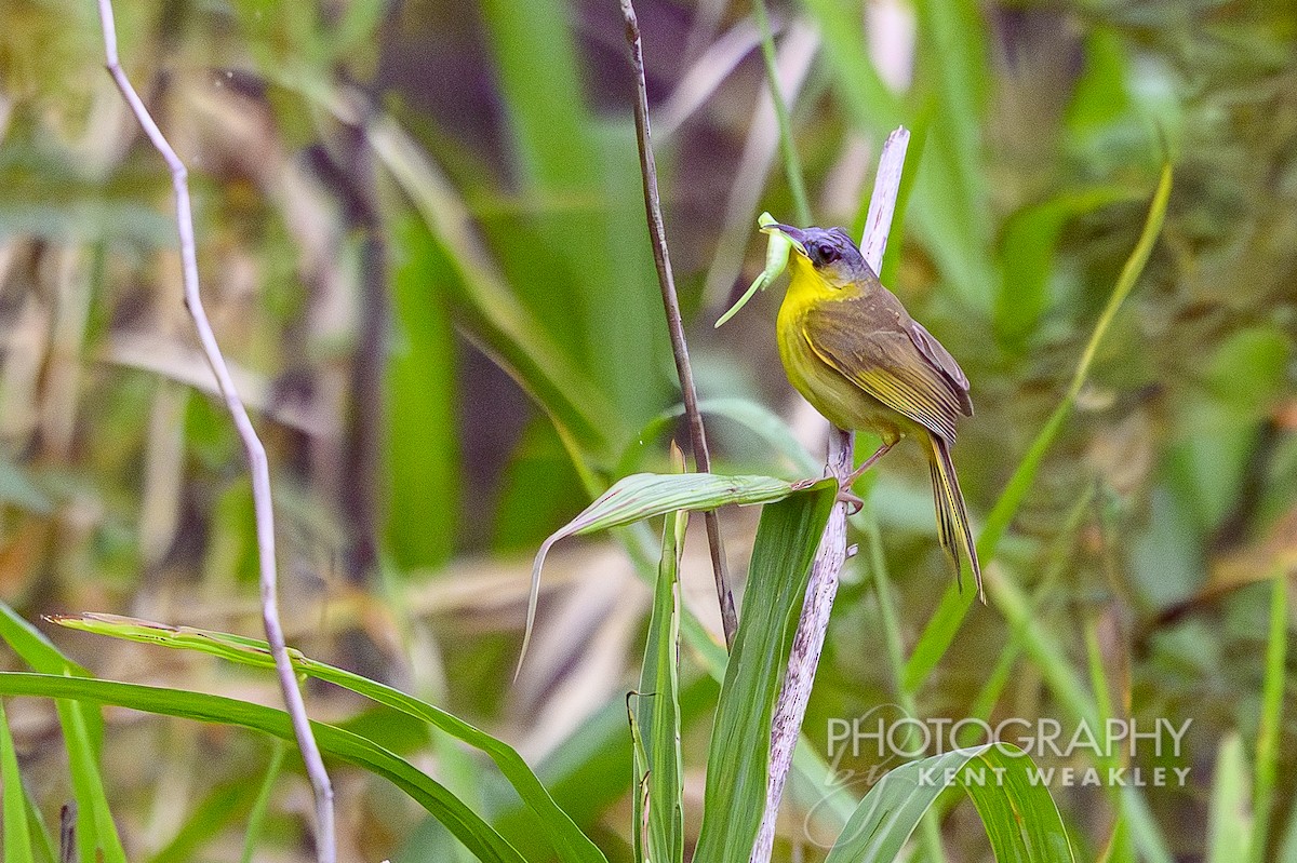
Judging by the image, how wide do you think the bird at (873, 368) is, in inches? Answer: ~1.6 inches
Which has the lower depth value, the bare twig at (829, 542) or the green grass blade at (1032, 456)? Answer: The bare twig
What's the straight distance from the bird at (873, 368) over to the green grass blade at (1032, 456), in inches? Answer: ~2.7 inches
